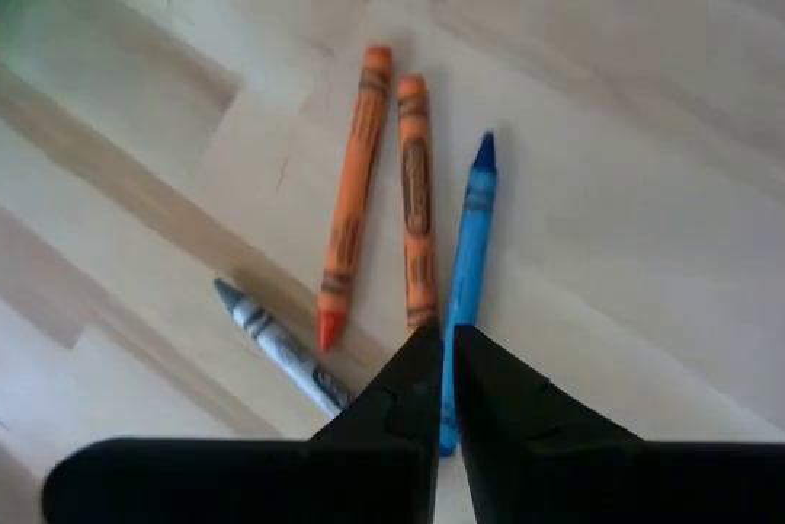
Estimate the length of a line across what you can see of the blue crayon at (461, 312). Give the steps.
Real size ≈ 9.3 cm
Opposite edges: (441, 454), (488, 133)
Size in the image = √((488 − 441)² + (454 − 133)²) = 324 px
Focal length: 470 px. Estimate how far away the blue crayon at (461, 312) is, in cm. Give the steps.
Depth = focal length × real size / size in the image = 470 × 9.3 / 324 = 13.5 cm
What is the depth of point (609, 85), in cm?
13.3
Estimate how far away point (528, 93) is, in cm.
13.7
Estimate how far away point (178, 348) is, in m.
0.158
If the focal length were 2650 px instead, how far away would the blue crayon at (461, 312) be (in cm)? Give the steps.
Depth = focal length × real size / size in the image = 2650 × 9.3 / 324 = 76.1 cm
